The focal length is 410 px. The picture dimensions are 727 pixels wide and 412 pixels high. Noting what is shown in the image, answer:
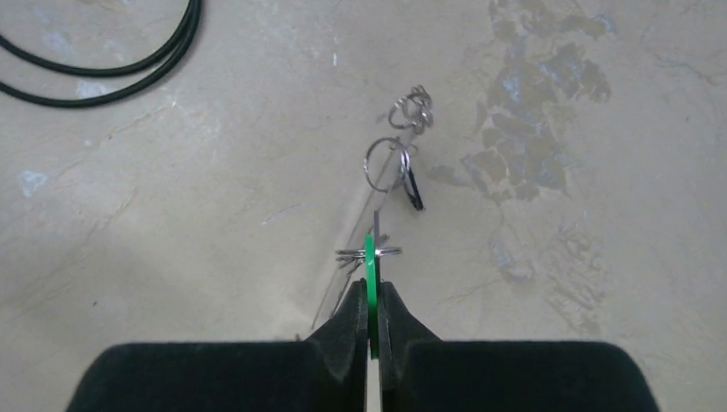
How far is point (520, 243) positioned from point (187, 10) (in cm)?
29.3

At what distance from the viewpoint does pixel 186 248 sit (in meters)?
0.284

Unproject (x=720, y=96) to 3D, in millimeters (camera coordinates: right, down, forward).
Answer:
(317, -97, 346)

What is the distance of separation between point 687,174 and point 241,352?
42.7 cm

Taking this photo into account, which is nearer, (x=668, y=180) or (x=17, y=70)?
(x=17, y=70)

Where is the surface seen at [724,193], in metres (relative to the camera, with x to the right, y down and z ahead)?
(0.323, -0.011, 0.349)

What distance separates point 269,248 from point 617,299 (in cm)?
28.7

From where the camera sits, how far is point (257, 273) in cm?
29.1

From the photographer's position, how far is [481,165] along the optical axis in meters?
0.314

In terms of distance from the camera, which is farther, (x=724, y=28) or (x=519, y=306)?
(x=724, y=28)

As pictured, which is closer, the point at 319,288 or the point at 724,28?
the point at 319,288

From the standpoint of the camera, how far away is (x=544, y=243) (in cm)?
32.3

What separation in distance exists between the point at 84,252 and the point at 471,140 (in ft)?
0.923

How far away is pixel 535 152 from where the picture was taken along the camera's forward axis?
12.63 inches

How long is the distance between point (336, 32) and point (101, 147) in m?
0.177

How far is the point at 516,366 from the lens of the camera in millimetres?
33

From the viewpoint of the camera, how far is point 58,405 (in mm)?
275

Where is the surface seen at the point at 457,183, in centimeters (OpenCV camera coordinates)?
(7.2, -1.7, 31.1)

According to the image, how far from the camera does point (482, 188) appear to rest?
1.032 ft

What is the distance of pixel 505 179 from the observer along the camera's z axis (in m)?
0.317

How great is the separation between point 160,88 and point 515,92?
25.9cm
